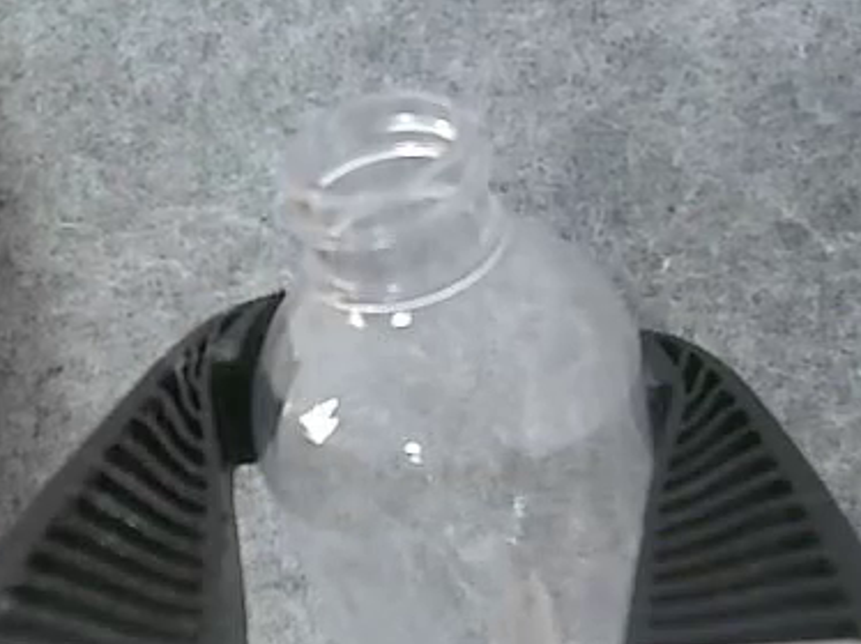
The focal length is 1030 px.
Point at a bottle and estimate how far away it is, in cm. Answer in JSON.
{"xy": [452, 424], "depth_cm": 12.1}
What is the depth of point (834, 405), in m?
0.19
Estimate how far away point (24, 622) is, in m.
0.08
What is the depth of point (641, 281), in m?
0.21
